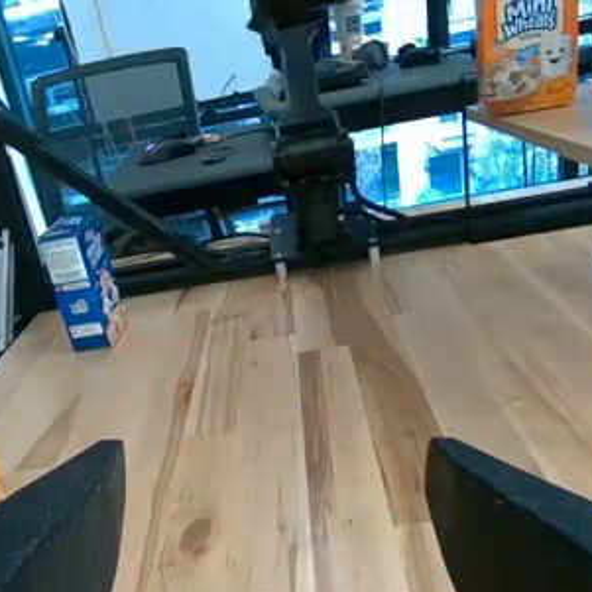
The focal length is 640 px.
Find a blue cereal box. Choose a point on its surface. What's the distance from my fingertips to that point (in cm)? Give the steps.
Where the fingertips would meet: at (286, 463), depth ≈ 10.9 cm
Blue cereal box: at (73, 246), depth ≈ 59.9 cm
Ahead = object depth - fingertip depth = 59.9 - 10.9 = 49.0 cm
Right of the fingertips ≈ -15.2 cm
Down from the fingertips ≈ -12.0 cm
Straight-line distance = sqrt(ahead^2 + right^2 + down^2) = sqrt(49.0^2 + (-15.2)^2 + (-12.0)^2) = 52.7 cm
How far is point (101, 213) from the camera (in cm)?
83.6
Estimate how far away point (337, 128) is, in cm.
68.7
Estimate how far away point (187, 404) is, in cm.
51.2
